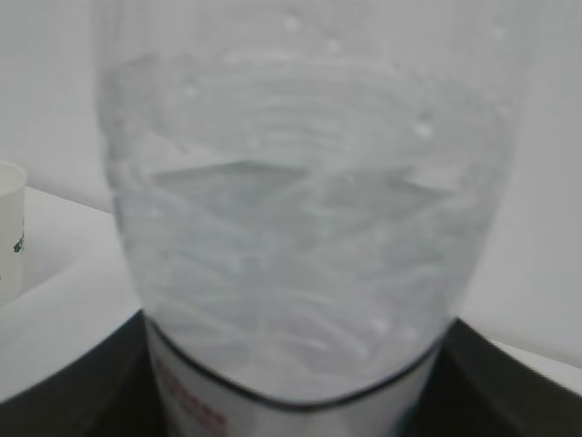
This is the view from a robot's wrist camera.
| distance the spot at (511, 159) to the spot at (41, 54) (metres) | 0.510 |
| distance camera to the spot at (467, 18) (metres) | 0.356 |
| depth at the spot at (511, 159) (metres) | 0.385 |
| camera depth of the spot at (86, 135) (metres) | 0.543 |
